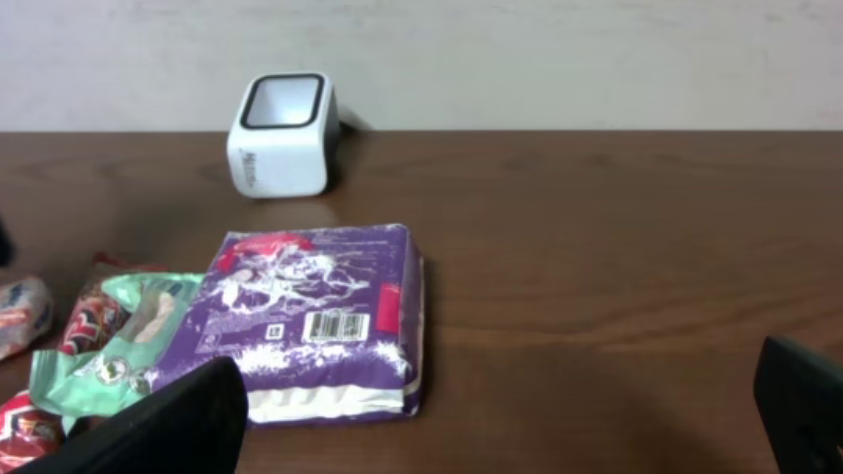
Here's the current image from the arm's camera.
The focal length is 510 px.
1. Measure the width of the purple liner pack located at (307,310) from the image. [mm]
125 mm
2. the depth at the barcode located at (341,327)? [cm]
25 cm
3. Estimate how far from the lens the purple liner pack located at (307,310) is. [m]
0.26 m
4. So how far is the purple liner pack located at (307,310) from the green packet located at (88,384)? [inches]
4 in
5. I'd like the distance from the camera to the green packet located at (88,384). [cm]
25 cm
